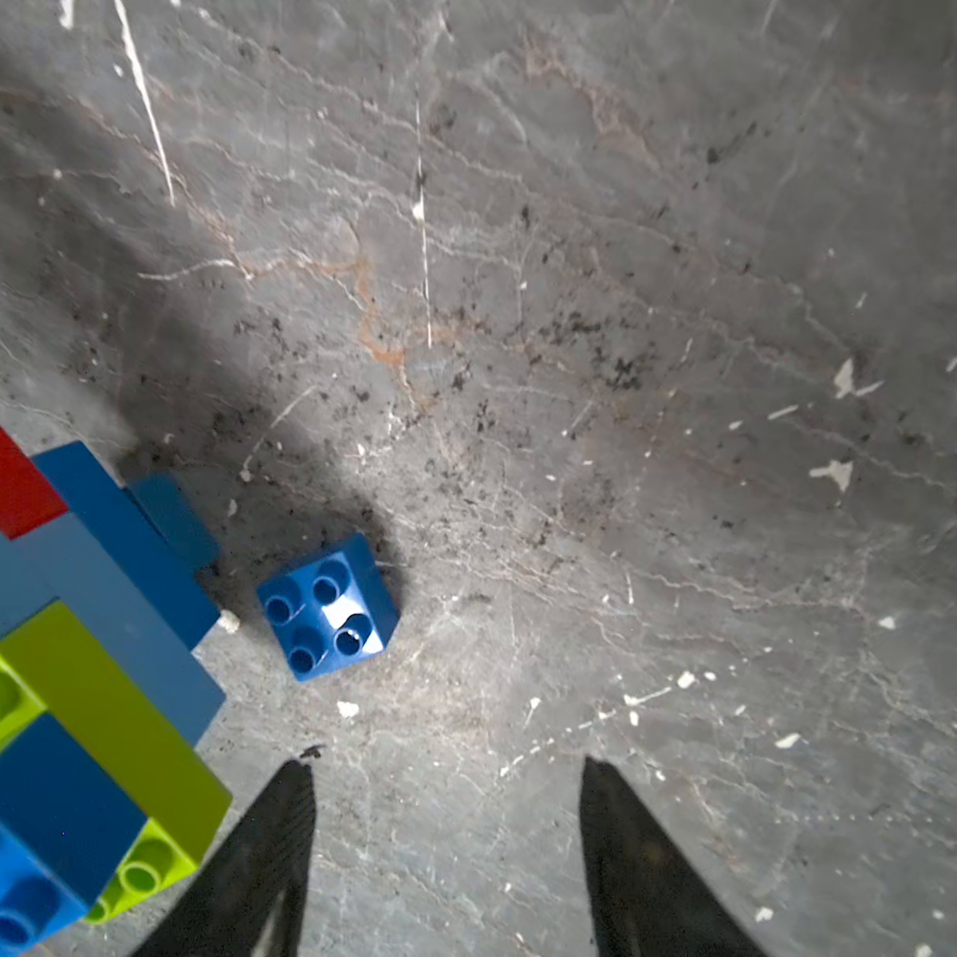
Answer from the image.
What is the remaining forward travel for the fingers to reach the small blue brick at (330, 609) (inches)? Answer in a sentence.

Moving straight along its axis, the tool tip reaches the level of the small blue brick at (330, 609) after 2.6 in.

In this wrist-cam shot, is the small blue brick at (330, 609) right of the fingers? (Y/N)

N

